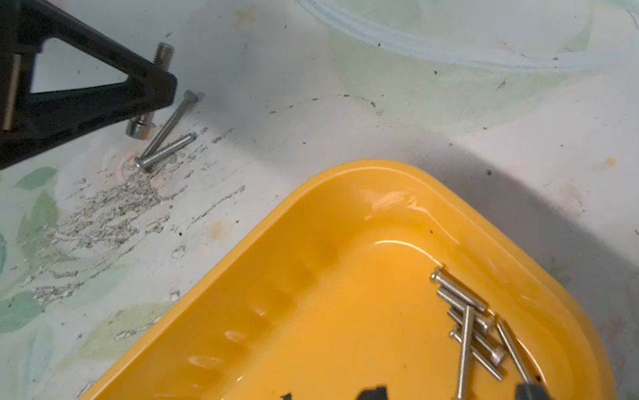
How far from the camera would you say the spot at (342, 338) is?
roughly 25.5 cm
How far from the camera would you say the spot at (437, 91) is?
roughly 29.7 cm
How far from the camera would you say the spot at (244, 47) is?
roughly 37.0 cm
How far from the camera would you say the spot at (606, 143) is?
roughly 24.2 cm
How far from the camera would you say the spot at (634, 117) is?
roughly 24.2 cm
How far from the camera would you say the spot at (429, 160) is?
roughly 27.9 cm
